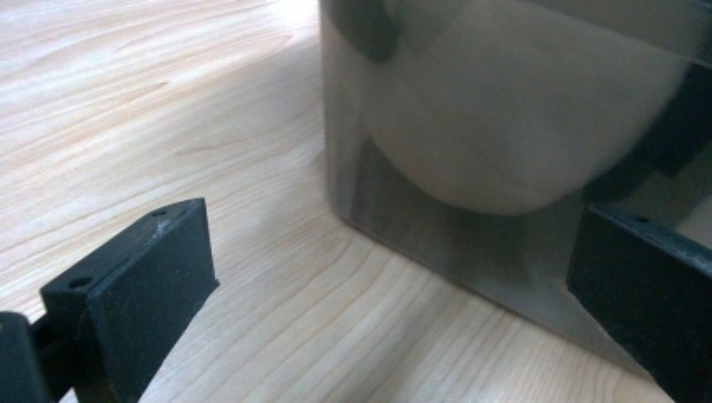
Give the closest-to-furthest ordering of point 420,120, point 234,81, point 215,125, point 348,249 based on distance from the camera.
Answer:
point 420,120
point 348,249
point 215,125
point 234,81

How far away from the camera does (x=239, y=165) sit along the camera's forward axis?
7.47 inches

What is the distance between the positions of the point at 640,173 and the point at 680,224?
16mm

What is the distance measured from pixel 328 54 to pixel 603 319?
100mm

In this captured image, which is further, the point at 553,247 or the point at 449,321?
the point at 449,321

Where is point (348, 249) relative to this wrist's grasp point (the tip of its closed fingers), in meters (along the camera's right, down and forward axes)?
(-0.013, 0.014, 0.055)

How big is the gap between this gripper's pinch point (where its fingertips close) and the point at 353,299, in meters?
0.05

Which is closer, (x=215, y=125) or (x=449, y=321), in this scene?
(x=449, y=321)

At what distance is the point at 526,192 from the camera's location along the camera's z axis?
0.10 m

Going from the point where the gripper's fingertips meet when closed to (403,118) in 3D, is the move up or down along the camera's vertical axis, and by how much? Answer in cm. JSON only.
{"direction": "up", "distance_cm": 3.2}

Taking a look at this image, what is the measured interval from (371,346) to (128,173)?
0.14 meters

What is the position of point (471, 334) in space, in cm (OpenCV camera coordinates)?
(4.8, 5.5, 15.1)

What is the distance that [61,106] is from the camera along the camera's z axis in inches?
7.79

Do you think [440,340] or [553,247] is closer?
[553,247]

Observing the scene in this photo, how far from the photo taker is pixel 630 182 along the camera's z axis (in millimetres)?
88

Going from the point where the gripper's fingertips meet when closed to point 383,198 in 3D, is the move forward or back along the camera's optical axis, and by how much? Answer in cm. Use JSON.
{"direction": "forward", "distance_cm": 4.0}

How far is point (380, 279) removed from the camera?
0.530 feet

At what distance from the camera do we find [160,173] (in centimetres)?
18.0

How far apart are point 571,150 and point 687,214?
29 millimetres

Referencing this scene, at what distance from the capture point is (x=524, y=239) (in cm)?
12.0

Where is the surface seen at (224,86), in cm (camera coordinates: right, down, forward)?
(-8.2, -7.2, 22.6)

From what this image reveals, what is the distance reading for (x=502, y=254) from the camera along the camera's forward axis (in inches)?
5.59

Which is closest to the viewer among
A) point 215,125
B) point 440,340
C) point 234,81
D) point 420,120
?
point 420,120

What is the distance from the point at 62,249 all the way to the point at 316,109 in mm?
144

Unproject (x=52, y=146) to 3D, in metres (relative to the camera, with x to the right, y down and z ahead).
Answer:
(-0.152, -0.028, 0.181)

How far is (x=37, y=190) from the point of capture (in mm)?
165

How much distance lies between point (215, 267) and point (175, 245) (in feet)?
0.28
